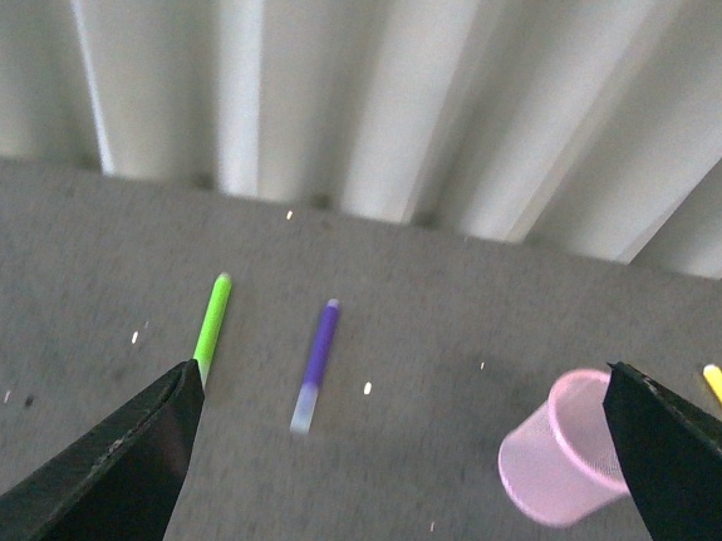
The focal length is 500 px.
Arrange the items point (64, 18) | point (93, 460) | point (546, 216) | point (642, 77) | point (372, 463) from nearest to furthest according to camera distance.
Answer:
point (93, 460), point (372, 463), point (64, 18), point (642, 77), point (546, 216)

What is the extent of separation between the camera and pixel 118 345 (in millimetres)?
420

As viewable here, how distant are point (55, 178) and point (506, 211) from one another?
1.679 feet

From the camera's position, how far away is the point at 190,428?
0.094m

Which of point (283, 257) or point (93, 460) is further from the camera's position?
point (283, 257)

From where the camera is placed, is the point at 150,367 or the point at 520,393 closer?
the point at 150,367

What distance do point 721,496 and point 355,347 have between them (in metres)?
0.407

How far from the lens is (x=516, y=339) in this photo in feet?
1.716

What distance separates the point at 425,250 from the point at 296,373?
0.754 ft

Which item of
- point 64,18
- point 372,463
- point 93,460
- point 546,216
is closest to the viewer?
point 93,460

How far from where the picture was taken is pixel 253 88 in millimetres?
472

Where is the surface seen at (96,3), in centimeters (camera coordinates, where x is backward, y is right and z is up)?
(-43.0, -23.0, 23.2)

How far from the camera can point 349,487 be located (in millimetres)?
382

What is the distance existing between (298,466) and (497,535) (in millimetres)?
162

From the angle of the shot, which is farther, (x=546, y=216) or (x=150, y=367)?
(x=546, y=216)

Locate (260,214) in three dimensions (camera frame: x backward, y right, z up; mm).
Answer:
(-575, -115, 65)

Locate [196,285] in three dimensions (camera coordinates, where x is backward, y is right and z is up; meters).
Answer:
(-0.484, -0.160, -0.015)

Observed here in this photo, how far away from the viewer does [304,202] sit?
2.023ft

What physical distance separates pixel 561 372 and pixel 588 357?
0.044 meters

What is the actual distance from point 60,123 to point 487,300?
52.6 cm

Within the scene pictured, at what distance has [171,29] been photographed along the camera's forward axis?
1.561 ft

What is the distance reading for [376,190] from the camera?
576 mm

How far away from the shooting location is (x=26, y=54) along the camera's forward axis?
499 millimetres
